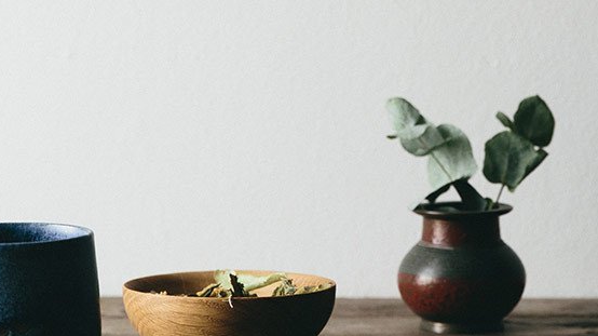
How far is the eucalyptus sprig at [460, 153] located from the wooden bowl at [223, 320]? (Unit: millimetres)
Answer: 194 millimetres
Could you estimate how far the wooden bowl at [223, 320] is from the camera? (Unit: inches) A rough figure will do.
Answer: 37 inches
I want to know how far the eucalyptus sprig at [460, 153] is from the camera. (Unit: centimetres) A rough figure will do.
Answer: 107 centimetres
